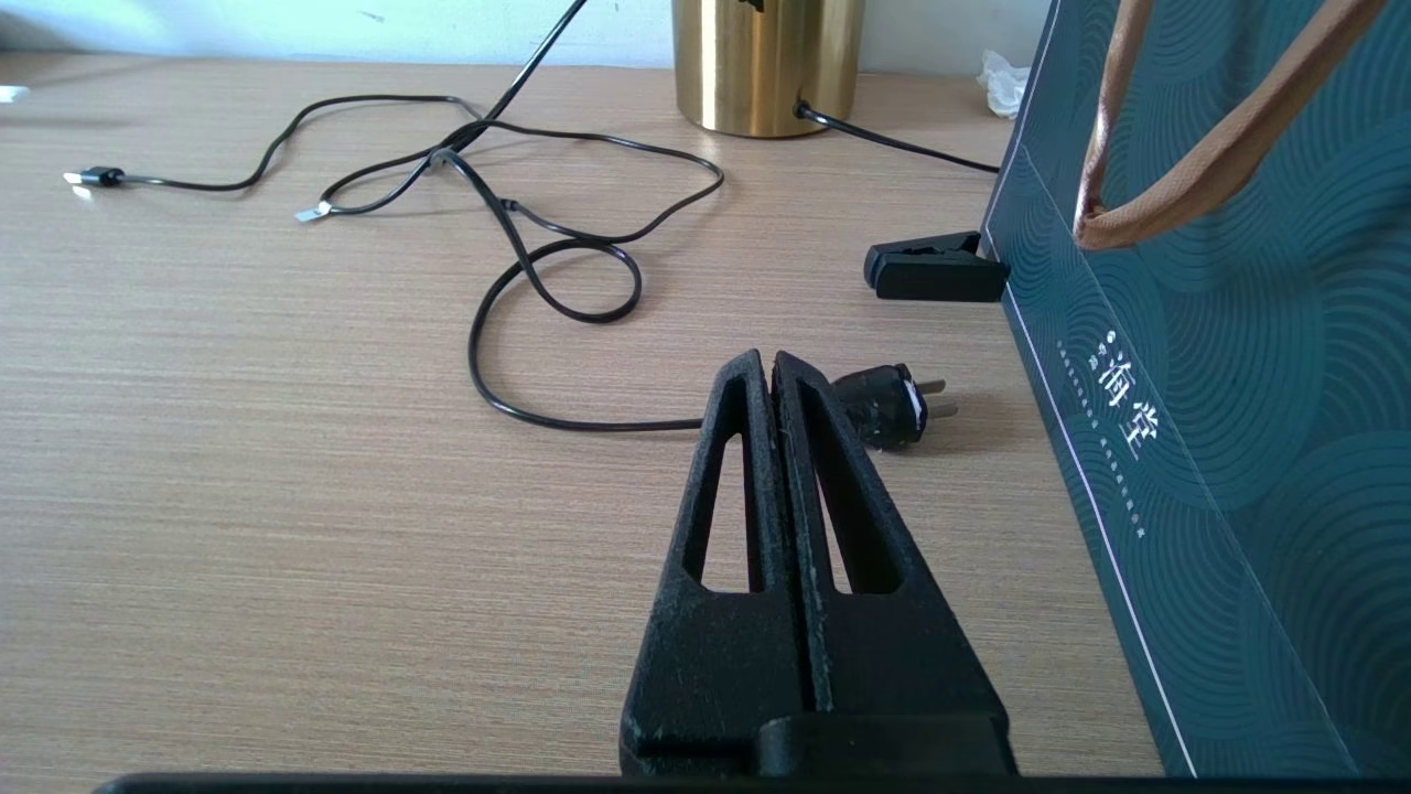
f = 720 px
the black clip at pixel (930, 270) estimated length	6.7 cm.
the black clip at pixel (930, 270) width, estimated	3.1 cm.
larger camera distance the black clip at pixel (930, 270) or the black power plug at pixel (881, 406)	The black clip.
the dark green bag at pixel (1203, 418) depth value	19.0 cm.
